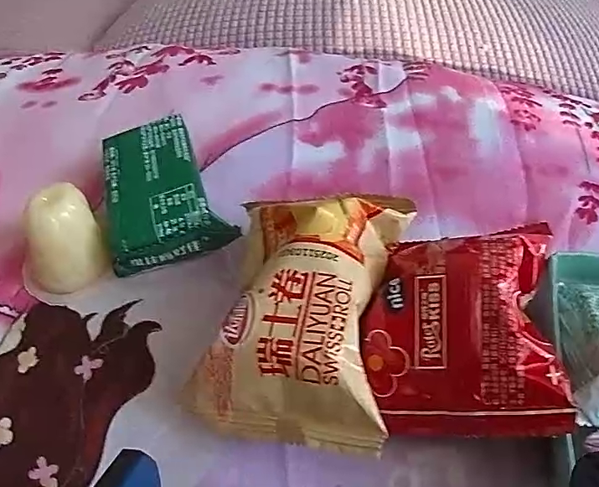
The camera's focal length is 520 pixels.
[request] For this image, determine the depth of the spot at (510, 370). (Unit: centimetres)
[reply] 13.2
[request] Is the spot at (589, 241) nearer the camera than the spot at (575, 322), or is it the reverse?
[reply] spot at (575, 322)
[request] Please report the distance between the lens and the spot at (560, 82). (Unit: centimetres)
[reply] 32.1
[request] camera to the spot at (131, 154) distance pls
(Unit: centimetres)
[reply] 21.8
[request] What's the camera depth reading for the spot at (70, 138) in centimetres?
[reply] 26.1
